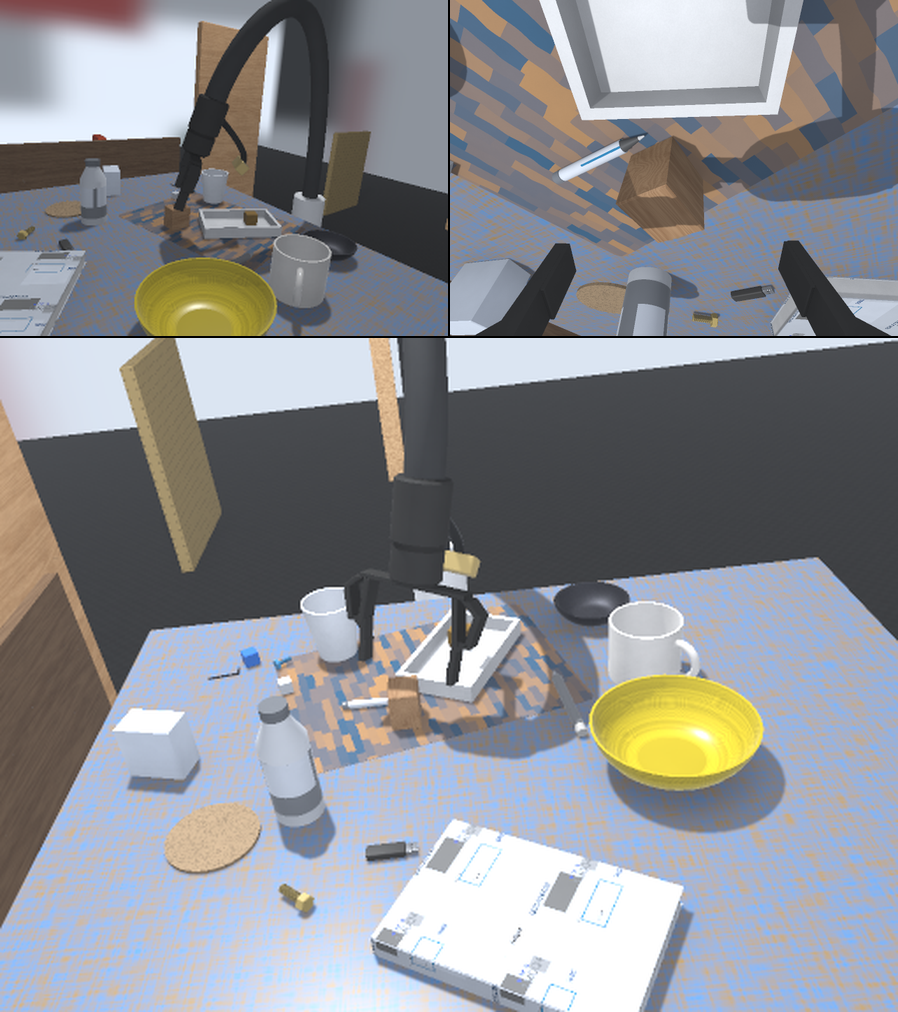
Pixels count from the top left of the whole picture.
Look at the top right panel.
(1) Find the difference in distance from the camera, the book at [859, 298] versus the block at [662, 192].
Solution: 12.5 centimetres
(2) Which object, the spot at pixel [793, 191] or the box at [483, 295], has more distance to the camera?
Solution: the box at [483, 295]
(3) How far is the pen at [595, 159] from where the picture was taken?
Solution: 17.4 centimetres
(4) camera to the coaster at [602, 296] distance pls
Solution: 34.9 centimetres
